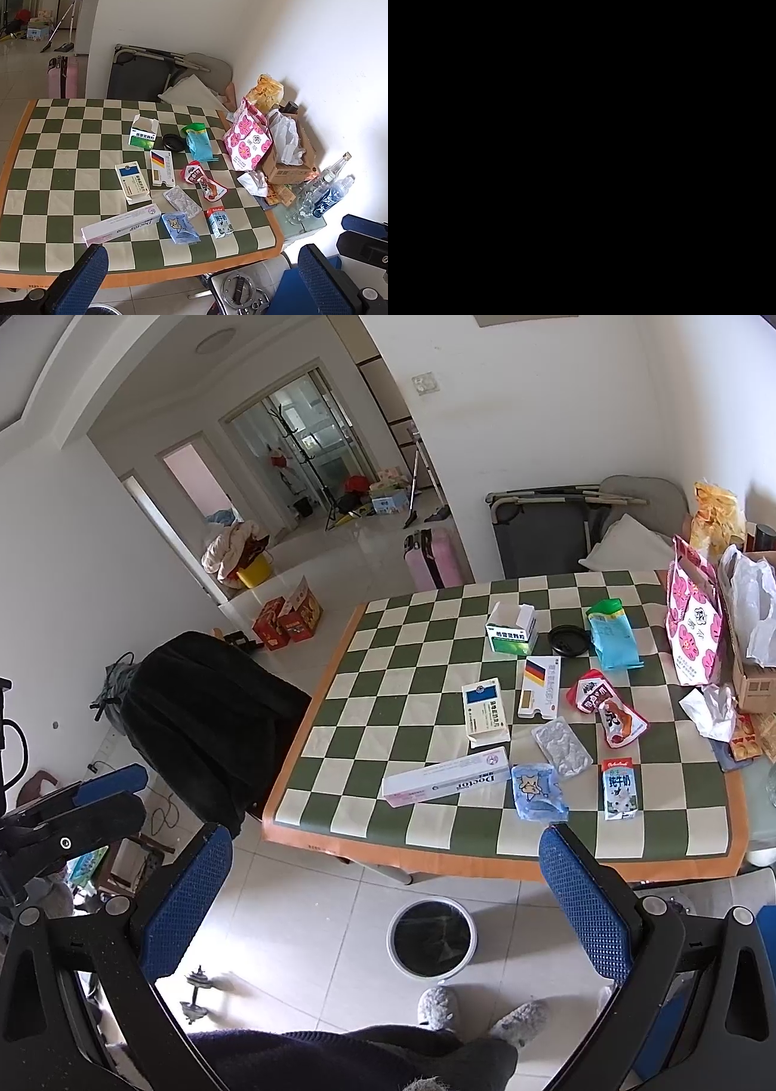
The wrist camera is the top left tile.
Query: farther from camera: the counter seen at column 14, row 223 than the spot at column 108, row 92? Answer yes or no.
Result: no
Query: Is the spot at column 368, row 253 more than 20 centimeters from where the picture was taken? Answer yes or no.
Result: no
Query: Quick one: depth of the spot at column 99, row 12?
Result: 113.5 centimeters
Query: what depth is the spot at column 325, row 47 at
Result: 79.7 centimeters
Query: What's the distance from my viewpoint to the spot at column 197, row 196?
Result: 69.8 centimeters
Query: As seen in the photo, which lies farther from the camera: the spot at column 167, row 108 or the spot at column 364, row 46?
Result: the spot at column 167, row 108
